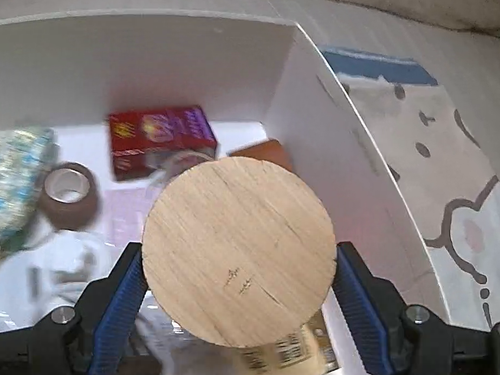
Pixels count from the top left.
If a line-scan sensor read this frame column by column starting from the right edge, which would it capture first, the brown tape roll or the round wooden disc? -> the round wooden disc
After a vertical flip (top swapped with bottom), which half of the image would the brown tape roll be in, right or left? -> left
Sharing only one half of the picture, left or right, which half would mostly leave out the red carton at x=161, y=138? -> right
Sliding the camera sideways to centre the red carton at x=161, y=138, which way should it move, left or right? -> left
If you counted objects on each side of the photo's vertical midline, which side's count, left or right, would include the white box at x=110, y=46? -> left
